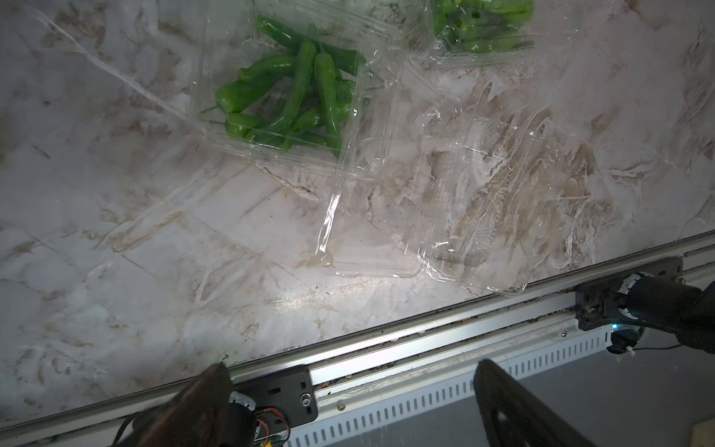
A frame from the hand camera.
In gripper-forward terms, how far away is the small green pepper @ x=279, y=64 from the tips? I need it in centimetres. 22
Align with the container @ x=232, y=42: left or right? left
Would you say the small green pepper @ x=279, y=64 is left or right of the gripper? left
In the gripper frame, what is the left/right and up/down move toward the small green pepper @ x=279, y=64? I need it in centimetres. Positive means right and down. -7, -11
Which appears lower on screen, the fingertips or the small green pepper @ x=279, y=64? the fingertips
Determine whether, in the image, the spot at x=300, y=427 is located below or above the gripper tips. below
